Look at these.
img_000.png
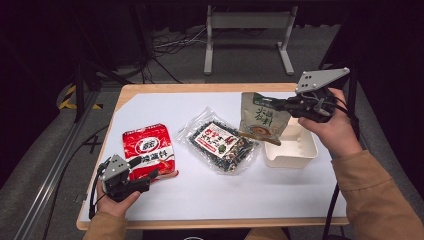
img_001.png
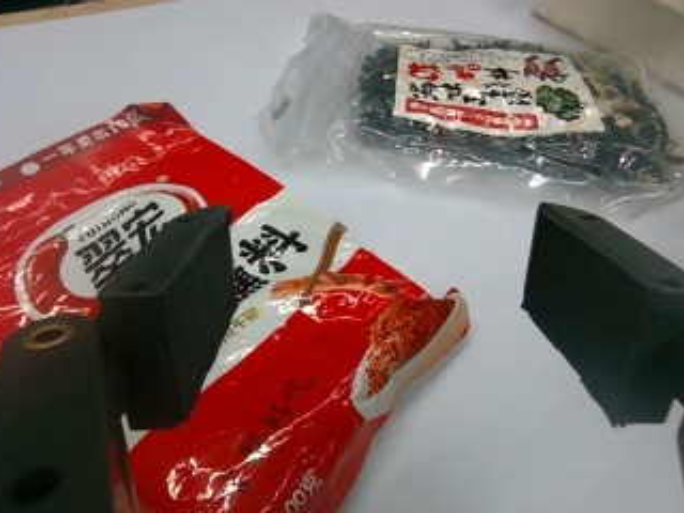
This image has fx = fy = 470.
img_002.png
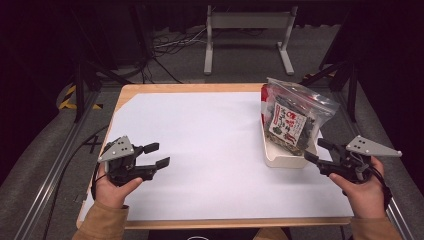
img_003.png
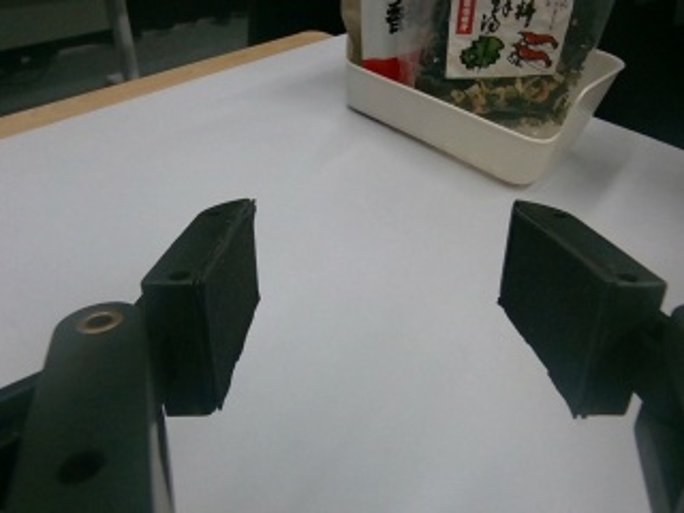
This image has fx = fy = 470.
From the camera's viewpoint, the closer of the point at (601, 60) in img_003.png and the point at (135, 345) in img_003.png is the point at (135, 345) in img_003.png.
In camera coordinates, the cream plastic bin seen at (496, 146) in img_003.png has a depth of thirty-nine centimetres.
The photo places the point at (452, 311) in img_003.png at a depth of twenty-nine centimetres.
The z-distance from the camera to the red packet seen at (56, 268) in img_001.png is twenty centimetres.
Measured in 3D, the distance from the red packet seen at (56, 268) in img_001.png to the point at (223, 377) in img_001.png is nine centimetres.
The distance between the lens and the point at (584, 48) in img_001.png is thirty-nine centimetres.
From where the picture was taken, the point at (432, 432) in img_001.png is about seventeen centimetres away.
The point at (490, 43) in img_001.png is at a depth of thirty-four centimetres.
